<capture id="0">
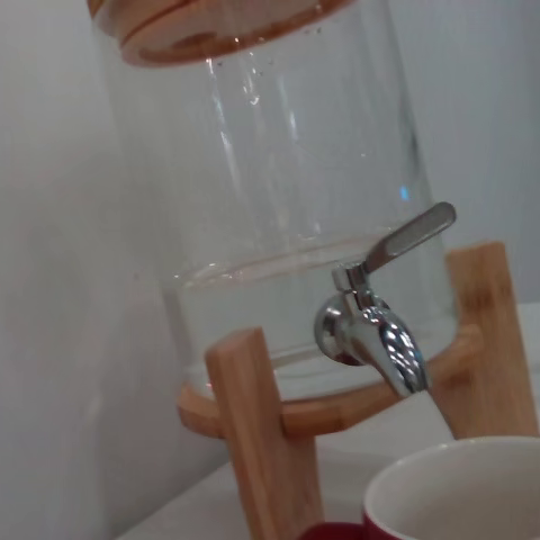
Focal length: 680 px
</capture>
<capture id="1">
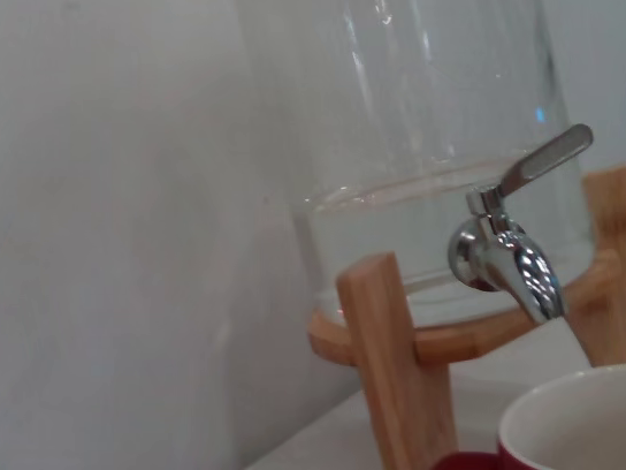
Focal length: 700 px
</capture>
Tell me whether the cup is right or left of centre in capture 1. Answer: right
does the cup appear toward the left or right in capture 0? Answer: right
